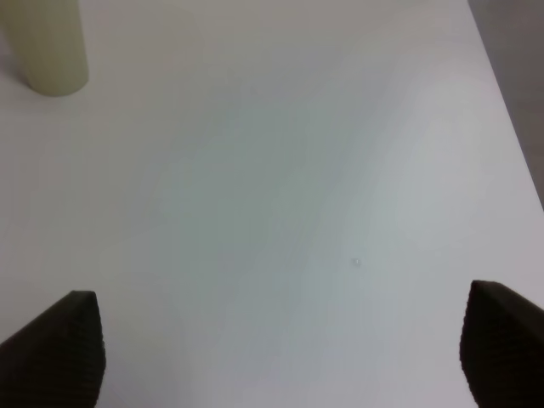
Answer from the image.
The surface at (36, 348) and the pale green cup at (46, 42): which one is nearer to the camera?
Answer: The nearer one is the surface at (36, 348).
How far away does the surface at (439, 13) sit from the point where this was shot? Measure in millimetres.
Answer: Around 643mm.
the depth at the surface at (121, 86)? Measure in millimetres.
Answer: Around 498mm.
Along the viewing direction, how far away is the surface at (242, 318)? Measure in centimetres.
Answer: Looks like 37cm.
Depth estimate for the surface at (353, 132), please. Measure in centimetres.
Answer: Estimated at 50cm.
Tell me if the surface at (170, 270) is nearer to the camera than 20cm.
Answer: no
